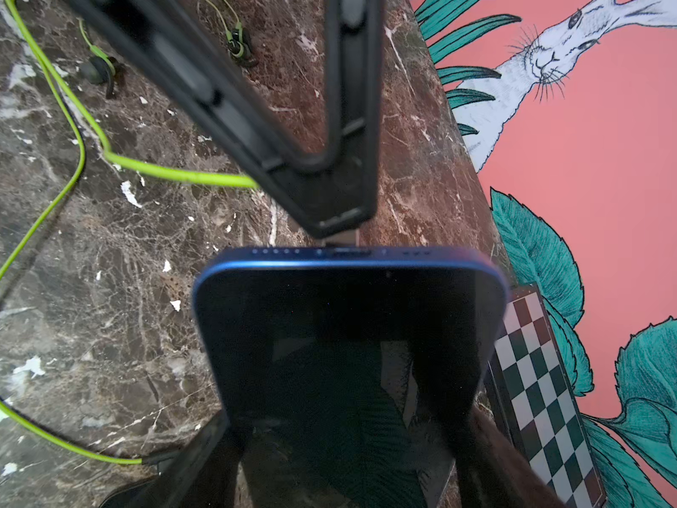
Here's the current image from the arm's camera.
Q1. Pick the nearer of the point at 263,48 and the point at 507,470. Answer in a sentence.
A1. The point at 507,470 is closer to the camera.

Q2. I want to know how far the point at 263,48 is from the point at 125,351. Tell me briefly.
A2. About 11.9 inches.

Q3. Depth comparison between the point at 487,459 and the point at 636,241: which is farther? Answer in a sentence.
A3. The point at 636,241 is farther.

